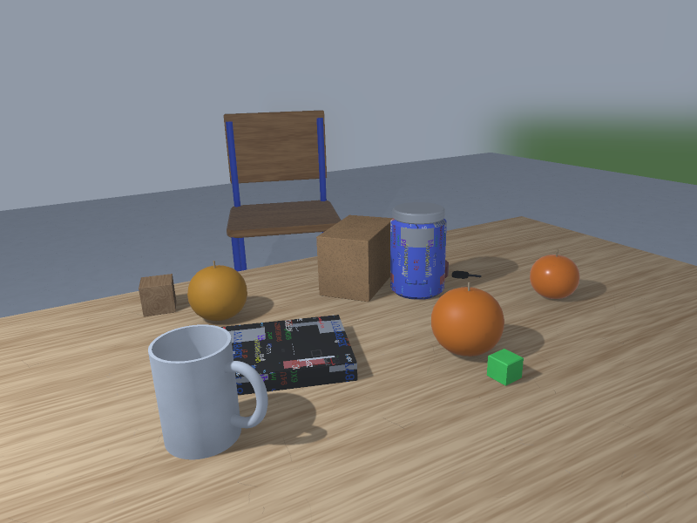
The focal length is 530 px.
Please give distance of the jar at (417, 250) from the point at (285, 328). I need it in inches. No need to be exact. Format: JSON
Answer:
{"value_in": 9}
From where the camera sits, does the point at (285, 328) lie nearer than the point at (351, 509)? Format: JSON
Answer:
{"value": false}
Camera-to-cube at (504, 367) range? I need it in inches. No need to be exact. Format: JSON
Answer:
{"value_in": 22}
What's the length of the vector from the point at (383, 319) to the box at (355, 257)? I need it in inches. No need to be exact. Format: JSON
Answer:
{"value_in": 4}
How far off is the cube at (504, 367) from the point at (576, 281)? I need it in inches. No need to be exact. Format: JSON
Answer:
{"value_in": 10}
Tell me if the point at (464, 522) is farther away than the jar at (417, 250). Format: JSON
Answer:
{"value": false}
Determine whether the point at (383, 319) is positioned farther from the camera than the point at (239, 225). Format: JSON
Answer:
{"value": false}
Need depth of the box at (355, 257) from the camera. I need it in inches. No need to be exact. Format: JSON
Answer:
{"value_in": 30}
